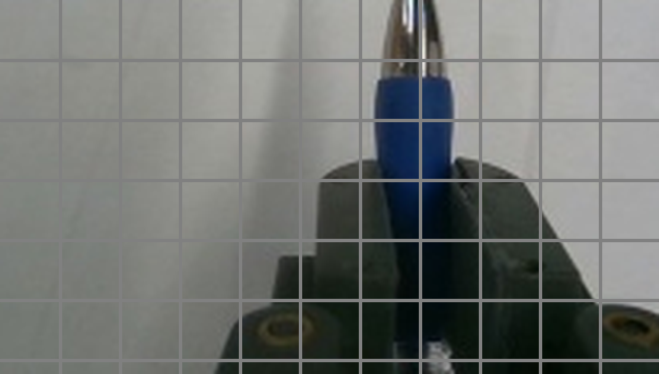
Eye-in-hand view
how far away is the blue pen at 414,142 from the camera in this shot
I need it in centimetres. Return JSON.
{"answer_cm": 9.5}

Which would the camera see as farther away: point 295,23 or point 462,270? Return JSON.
{"answer": "point 295,23"}

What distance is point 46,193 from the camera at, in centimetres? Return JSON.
{"answer_cm": 14.1}

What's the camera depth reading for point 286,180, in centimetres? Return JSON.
{"answer_cm": 14.9}

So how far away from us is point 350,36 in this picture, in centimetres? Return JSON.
{"answer_cm": 15.8}

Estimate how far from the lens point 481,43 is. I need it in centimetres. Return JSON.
{"answer_cm": 16.2}

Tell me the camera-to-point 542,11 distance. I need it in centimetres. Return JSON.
{"answer_cm": 16.6}

